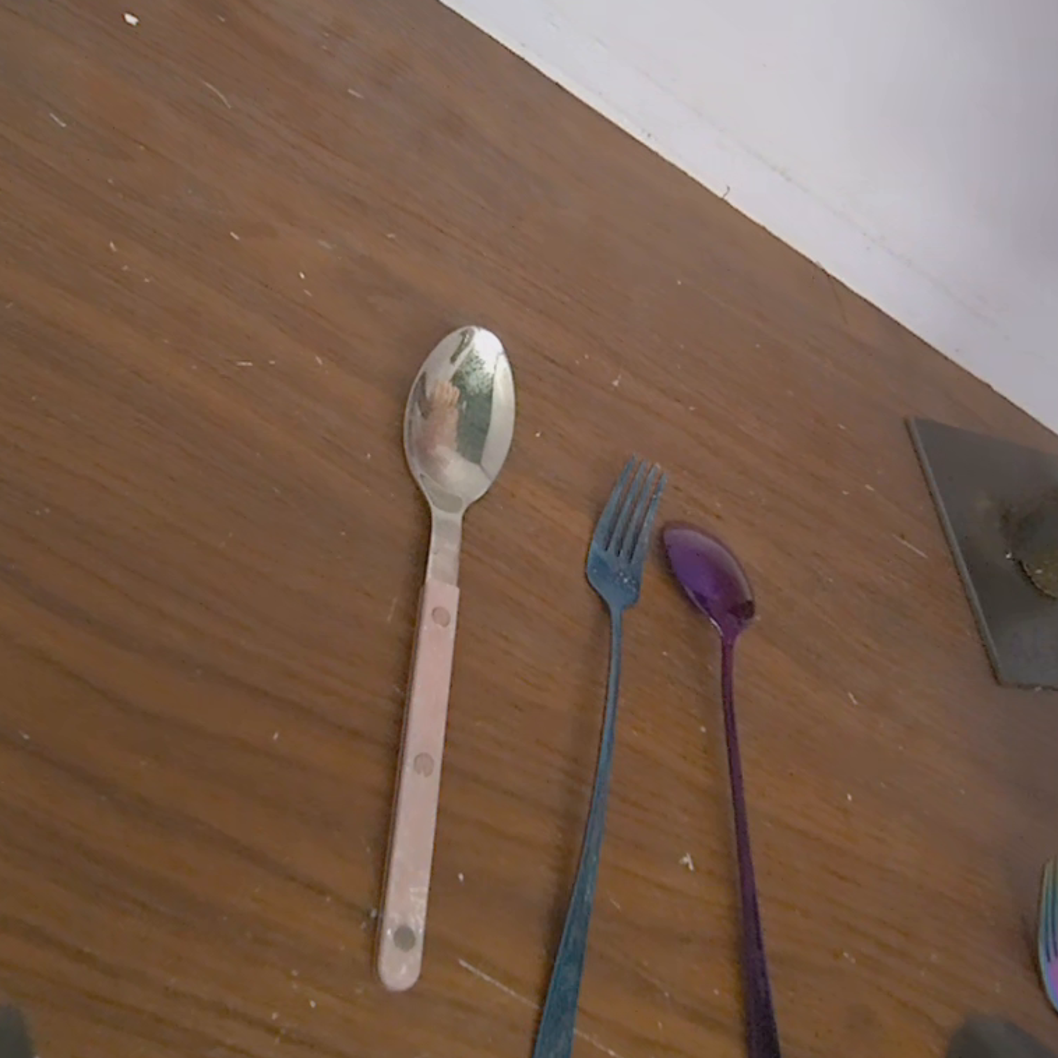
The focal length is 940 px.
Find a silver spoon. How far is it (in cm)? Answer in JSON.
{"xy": [462, 390], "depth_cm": 35.3}
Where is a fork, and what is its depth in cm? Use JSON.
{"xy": [620, 547], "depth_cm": 38.5}
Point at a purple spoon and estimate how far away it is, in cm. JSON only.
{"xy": [704, 564], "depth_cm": 39.2}
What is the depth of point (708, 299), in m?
0.526
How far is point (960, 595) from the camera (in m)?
0.506
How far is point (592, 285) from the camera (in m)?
0.477
